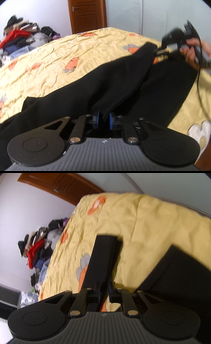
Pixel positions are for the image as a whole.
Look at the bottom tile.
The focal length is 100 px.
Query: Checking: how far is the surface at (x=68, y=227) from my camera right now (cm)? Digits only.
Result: 45.9
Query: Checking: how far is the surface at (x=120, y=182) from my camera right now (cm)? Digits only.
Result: 63.3
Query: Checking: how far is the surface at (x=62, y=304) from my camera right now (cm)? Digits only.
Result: 6.2
